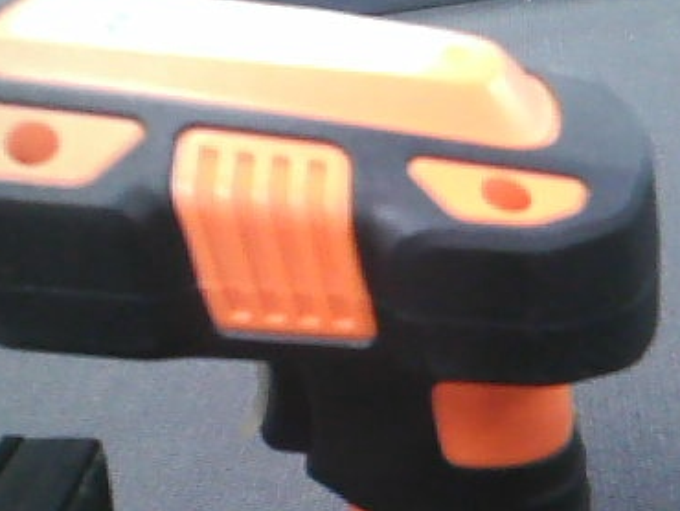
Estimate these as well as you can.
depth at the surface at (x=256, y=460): 32 cm
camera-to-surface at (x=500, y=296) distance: 12 cm
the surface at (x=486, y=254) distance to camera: 11 cm
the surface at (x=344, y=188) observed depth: 12 cm
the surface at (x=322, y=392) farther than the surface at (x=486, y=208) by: 3 cm
